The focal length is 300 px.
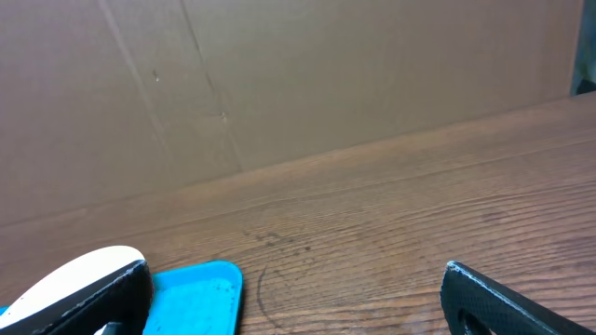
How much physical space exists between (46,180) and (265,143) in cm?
51.2

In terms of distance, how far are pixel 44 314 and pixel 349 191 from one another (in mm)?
436

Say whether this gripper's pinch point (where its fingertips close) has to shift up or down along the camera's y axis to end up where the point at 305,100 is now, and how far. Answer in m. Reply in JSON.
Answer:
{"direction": "up", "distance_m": 0.161}

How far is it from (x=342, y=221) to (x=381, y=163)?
0.539 feet

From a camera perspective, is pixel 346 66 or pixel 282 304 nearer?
pixel 282 304

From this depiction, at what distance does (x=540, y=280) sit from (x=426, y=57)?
410 millimetres

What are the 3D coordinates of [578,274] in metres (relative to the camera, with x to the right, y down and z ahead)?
(0.246, 0.094, 0.260)

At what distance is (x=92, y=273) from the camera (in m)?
0.404

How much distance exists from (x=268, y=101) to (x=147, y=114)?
0.247 meters

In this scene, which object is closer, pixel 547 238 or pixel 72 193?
pixel 547 238

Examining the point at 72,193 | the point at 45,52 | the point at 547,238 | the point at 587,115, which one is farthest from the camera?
the point at 72,193

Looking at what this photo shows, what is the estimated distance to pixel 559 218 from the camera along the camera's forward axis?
319 mm

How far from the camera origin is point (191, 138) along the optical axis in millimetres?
623

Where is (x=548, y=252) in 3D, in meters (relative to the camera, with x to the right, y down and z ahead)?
(0.242, 0.083, 0.287)

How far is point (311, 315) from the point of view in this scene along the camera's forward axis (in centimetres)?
29.3

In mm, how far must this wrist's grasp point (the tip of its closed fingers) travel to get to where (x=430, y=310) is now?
230

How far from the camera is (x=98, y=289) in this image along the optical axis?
0.072m

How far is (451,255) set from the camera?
12.32 inches

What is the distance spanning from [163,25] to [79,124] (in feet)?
0.915

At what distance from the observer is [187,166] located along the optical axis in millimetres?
650

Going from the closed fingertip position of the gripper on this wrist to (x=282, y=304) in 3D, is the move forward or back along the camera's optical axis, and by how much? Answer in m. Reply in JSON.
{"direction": "forward", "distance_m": 0.220}

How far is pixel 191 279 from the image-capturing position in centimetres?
37.1

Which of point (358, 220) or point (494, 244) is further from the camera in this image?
point (358, 220)

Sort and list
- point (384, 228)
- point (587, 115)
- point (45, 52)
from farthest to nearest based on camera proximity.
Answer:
point (45, 52), point (587, 115), point (384, 228)

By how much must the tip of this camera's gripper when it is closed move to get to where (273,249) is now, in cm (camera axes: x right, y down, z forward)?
(-2.9, 7.5, 30.2)

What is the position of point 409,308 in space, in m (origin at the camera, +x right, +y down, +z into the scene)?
(0.104, 0.130, 0.274)

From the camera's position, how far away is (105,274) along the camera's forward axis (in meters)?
0.394
